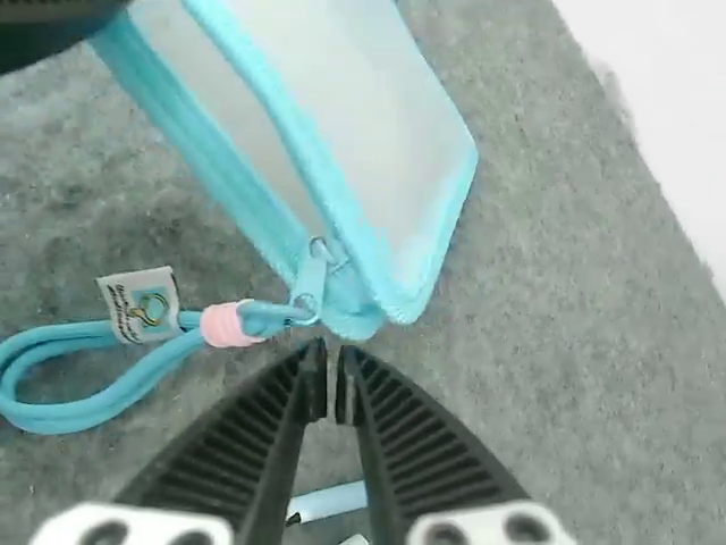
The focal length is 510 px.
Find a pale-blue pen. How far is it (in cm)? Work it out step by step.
Position in the image: (328, 501)
Edge pixels: (322, 490), (328, 517)
Size in pixels = √((328 − 322)² + (517 − 490)²) = 28 px
Physical size ≈ 1.2 cm
Depth = focal length × physical size ÷ size in pixels = 510 × 1.2 ÷ 28 = 21.9 cm
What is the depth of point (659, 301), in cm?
35.7
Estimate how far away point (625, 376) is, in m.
0.325
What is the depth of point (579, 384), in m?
0.307
